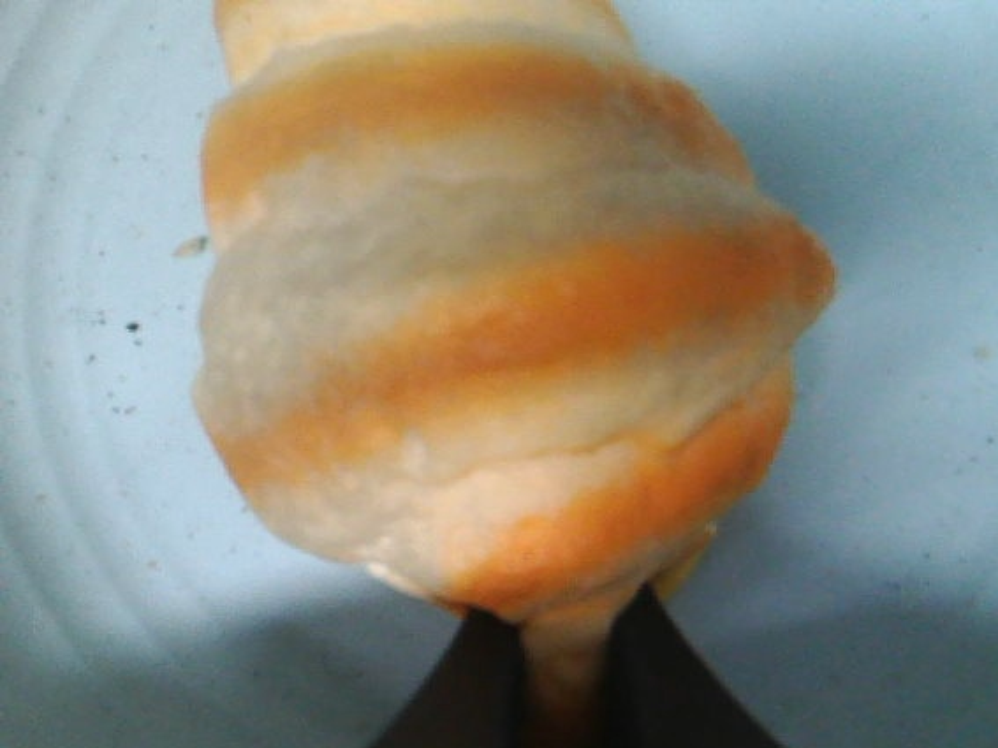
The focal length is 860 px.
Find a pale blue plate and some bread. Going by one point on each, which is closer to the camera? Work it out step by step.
Pale blue plate: at (951, 264), depth ≈ 14.5 cm
Bread: at (502, 337), depth ≈ 8.8 cm
Compare the depths: 8.8 < 14.5
Answer: bread
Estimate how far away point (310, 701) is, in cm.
12.9
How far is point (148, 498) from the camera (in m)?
0.13
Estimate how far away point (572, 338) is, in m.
0.09
